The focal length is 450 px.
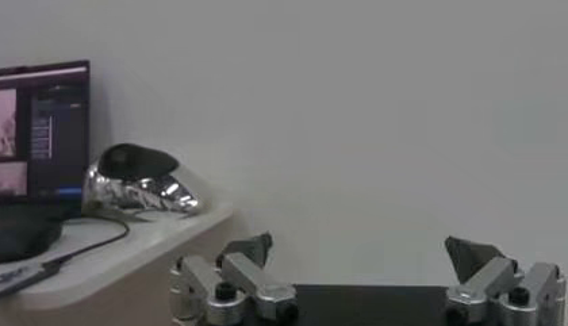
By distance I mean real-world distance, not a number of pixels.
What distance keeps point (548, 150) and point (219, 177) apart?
19.79 inches

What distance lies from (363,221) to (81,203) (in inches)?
18.47

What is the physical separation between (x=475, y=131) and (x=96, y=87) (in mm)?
636

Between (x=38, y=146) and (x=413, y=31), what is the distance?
66.2cm

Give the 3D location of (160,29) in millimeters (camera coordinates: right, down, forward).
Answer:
(-203, -223, 757)

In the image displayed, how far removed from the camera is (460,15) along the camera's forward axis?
59.4 centimetres

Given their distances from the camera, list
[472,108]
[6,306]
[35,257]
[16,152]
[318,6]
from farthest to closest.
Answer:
[16,152]
[318,6]
[472,108]
[35,257]
[6,306]

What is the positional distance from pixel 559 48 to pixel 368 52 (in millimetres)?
265

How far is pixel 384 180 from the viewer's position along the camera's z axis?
2.163 feet

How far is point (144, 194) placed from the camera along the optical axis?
702mm

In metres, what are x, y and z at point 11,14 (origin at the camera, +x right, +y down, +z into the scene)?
(-0.491, -0.272, 0.857)

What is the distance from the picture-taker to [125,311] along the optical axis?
861mm

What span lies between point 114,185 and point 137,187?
36mm

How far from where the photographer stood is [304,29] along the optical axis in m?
0.673

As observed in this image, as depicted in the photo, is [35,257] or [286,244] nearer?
[35,257]

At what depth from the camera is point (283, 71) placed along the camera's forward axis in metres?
0.692

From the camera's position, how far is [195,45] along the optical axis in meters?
0.738

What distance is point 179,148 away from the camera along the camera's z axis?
76.9 cm

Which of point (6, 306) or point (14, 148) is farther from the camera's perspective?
point (14, 148)

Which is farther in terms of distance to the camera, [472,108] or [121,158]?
[121,158]

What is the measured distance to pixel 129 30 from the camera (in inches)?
30.59

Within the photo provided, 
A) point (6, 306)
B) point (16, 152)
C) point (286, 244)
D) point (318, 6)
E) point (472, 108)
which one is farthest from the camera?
point (16, 152)

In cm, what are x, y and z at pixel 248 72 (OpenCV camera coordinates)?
(-5.5, -14.4, 71.2)
